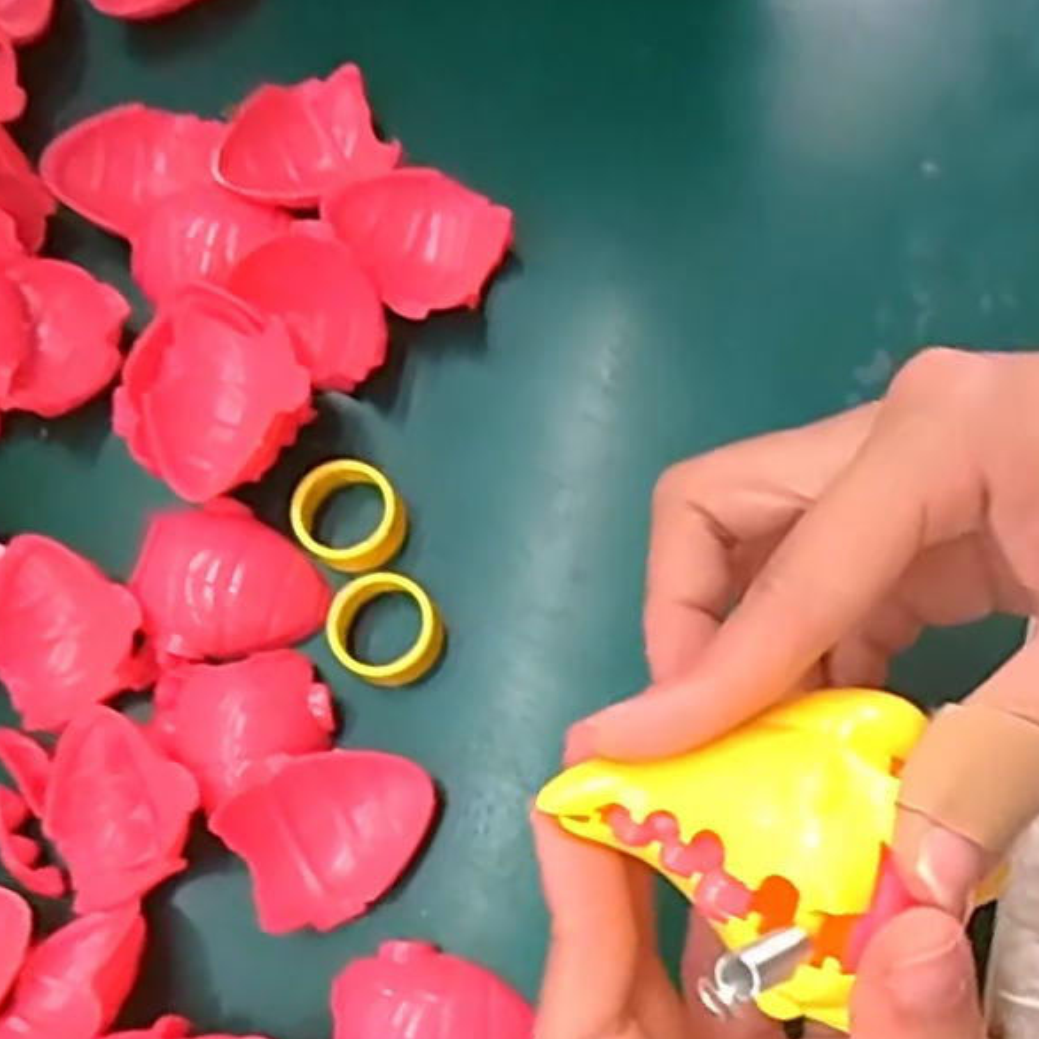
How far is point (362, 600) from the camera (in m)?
0.273
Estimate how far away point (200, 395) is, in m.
0.275
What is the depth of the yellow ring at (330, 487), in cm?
28.2
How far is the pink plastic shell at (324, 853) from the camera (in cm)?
26.1
